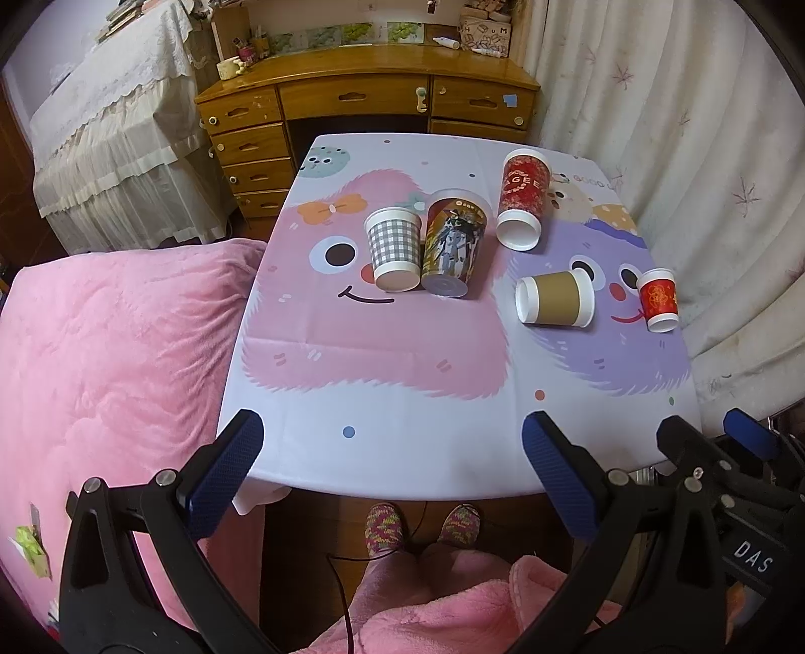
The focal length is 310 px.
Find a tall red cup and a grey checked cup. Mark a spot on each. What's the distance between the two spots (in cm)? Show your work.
Tall red cup: at (522, 197), depth ≈ 38.4 cm
Grey checked cup: at (394, 248), depth ≈ 35.0 cm
Offset in the image plane ≈ 19.9 cm
Depth offset = 38.4 - 35.0 = 3.4 cm
Total distance = sqrt(offset in the image plane^2 + depth offset^2) = sqrt(19.9^2 + 3.4^2) = 20.2 cm
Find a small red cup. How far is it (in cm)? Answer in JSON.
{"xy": [658, 298], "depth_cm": 32.4}
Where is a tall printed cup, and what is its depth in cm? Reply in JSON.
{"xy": [454, 243], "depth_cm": 34.2}
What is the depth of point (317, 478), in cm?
28.1
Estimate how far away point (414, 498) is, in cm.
27.5
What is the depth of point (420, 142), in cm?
57.8
